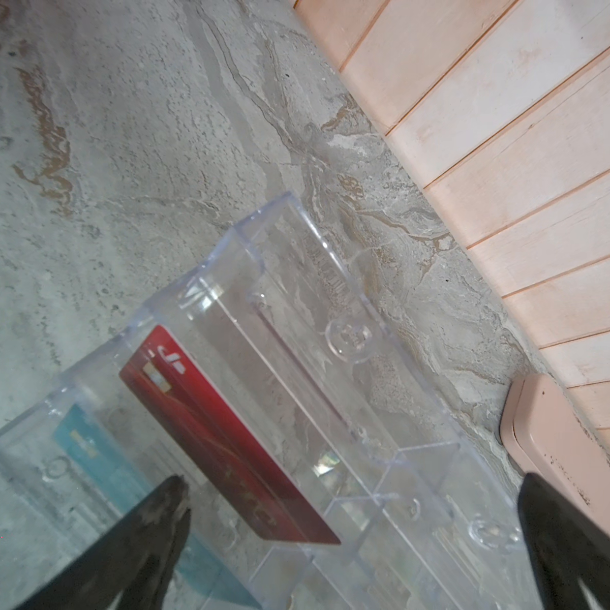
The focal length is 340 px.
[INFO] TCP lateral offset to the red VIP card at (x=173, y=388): left by 6 centimeters
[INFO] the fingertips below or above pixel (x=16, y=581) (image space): above
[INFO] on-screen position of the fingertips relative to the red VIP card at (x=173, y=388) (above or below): below
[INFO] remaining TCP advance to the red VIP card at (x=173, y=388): 2 centimeters
